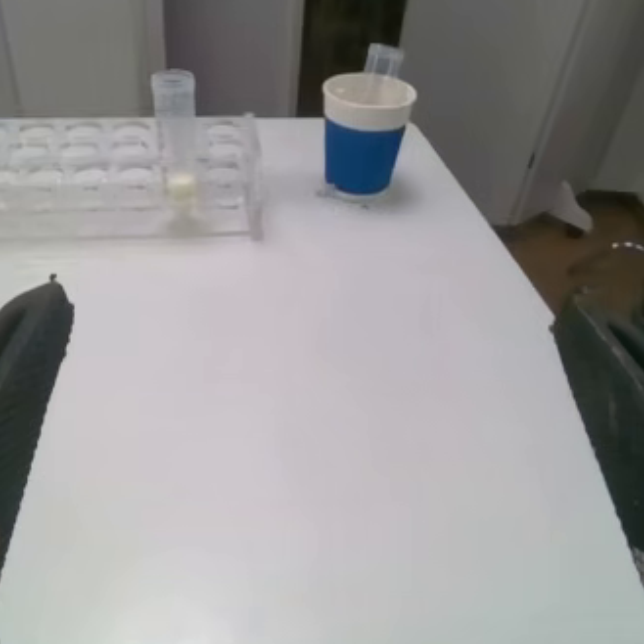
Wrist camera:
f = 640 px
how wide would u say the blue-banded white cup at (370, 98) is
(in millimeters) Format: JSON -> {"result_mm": 62}
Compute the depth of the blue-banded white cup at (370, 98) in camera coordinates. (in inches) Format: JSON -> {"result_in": 21.3}
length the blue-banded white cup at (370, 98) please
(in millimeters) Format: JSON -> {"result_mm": 101}
